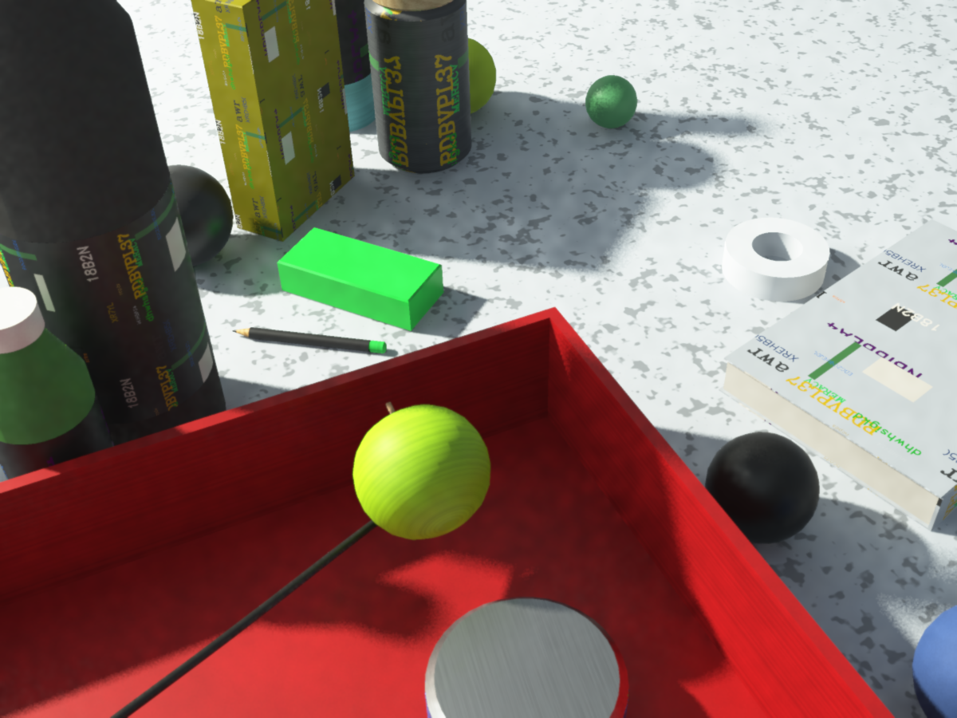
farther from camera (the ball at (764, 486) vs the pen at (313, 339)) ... pen
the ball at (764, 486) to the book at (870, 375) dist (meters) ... 0.13
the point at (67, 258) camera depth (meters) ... 0.51
